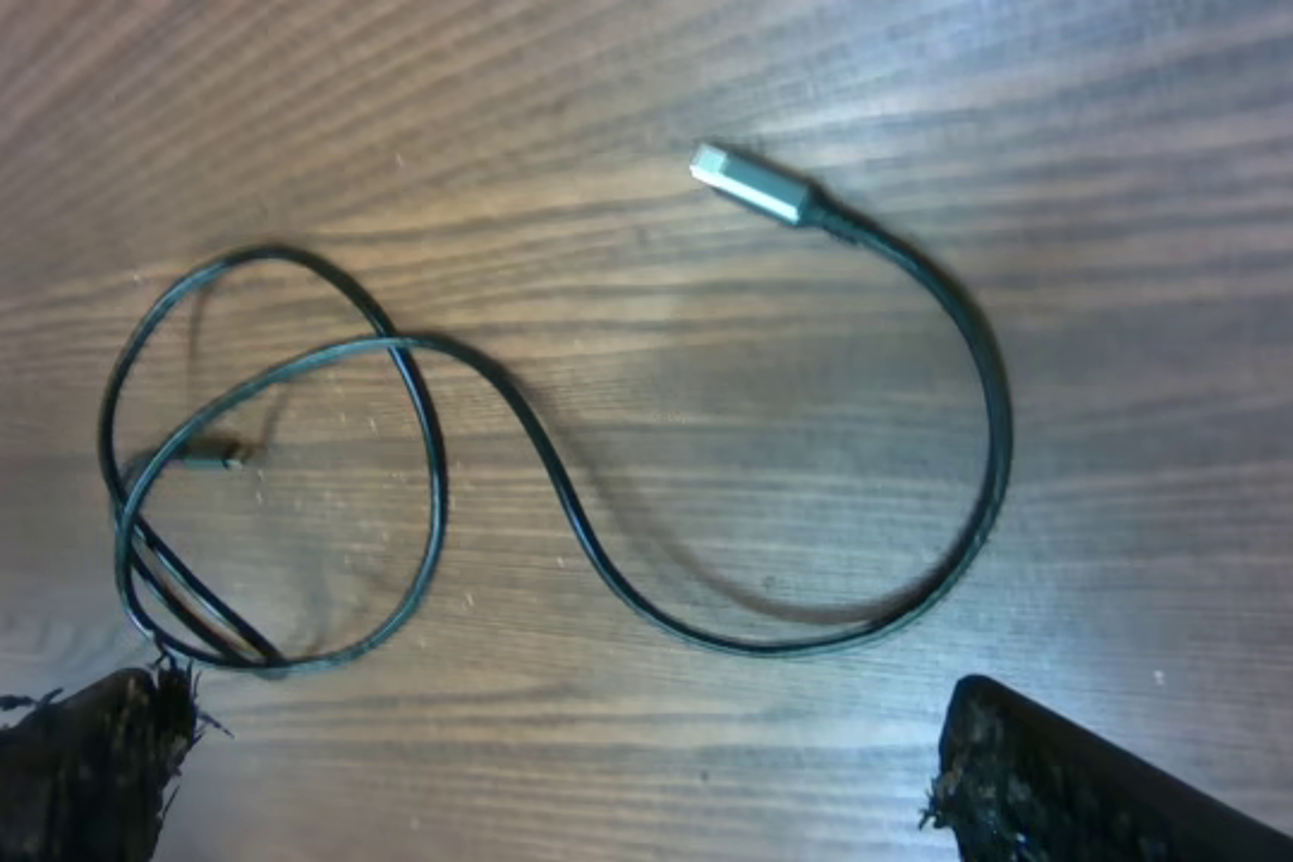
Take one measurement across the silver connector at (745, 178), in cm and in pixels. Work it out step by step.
Physical size ~ 2.9 cm
Edges: (696, 157), (810, 208)
Size in pixels = sqrt((810 - 696)**2 + (208 - 157)**2) = 125 px
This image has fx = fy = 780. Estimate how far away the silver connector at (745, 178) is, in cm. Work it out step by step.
Distance = focal length * physical size / size in pixels = 780 * 2.9 / 125 = 18.1 cm
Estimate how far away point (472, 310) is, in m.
0.235
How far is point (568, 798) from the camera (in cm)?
28.4
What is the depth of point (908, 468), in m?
0.194
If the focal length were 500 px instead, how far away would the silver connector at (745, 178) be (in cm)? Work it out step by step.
Distance = focal length * physical size / size in pixels = 500 * 2.9 / 125 = 11.6 cm
